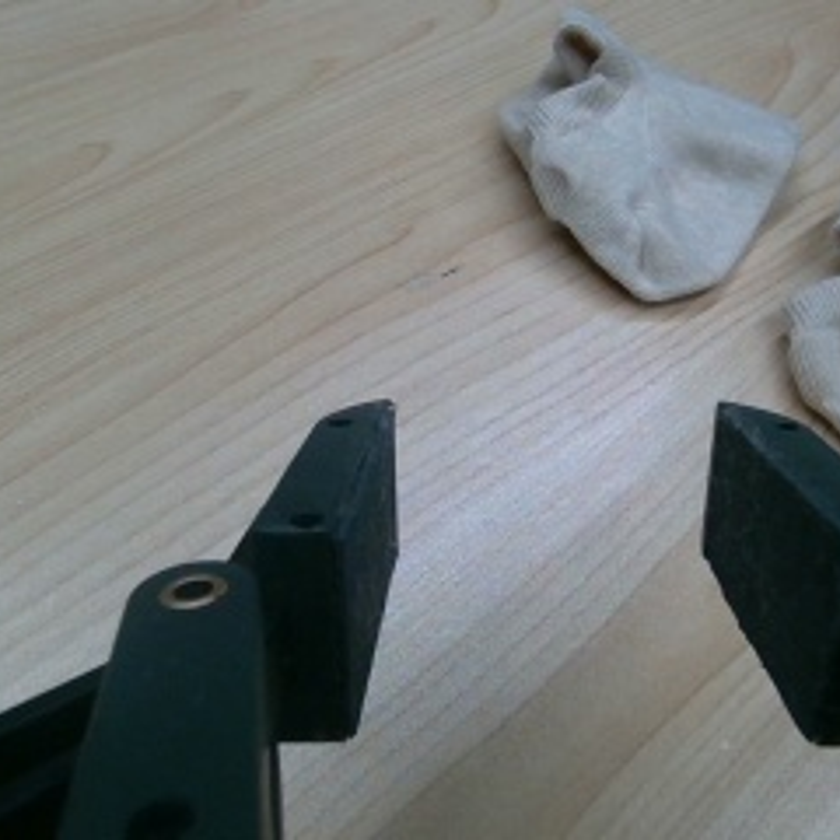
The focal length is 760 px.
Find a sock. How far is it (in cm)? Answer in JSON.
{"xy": [656, 159], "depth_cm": 21.9}
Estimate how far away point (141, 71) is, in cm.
26.6
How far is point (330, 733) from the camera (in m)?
0.079
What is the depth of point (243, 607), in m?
0.067
